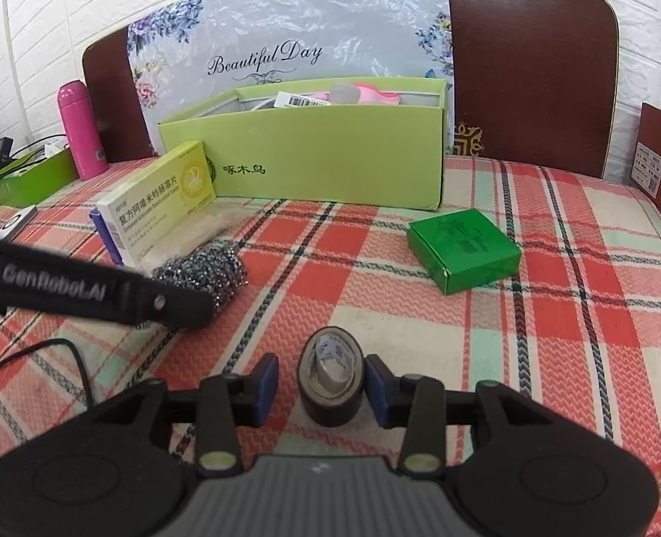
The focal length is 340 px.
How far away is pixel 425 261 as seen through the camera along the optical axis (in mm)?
227

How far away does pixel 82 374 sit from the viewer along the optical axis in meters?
0.17

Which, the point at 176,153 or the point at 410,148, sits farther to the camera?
the point at 176,153

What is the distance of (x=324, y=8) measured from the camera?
33.2 centimetres

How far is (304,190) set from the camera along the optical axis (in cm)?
31.0

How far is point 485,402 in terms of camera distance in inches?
3.02

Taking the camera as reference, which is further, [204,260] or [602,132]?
[602,132]

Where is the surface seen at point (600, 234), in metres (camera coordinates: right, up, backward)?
(0.237, 0.031, -0.236)

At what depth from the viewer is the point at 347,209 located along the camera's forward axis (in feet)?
0.98

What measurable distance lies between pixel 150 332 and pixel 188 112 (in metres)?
0.27

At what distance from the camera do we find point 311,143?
276 millimetres

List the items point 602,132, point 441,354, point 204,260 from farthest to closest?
point 602,132
point 204,260
point 441,354

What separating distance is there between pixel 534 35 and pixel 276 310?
1.307 feet

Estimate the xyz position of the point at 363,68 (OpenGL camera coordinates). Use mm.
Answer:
(41, 240, -369)

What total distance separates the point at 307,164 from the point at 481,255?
164mm

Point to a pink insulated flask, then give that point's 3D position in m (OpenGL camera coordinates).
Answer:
(80, 131), at (-0.459, 0.259, -0.483)

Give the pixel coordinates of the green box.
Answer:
(333, 161)

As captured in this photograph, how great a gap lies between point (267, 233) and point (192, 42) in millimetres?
354

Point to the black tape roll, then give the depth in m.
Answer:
[330,376], 0.128 m

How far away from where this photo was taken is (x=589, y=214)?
0.847 ft
